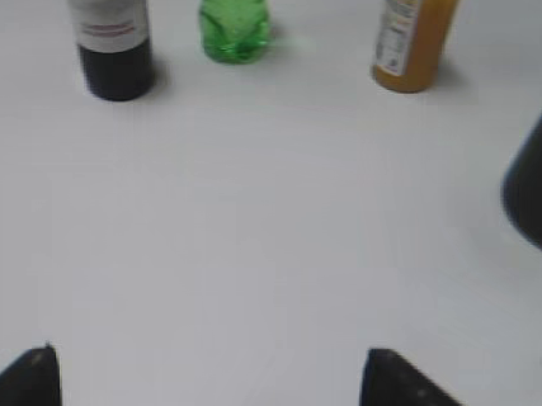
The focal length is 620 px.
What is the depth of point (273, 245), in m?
0.445
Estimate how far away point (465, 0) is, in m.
0.638
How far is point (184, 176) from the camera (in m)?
0.494
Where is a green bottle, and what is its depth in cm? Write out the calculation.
Position in the image: (235, 26)
Endpoints: (202, 3), (265, 3)
Span in the image = 265 - 202 = 63 px
Physical span ≈ 5.7 cm
Depth = focal length × physical span / span in the image = 620 × 5.7 / 63 = 56.1 cm
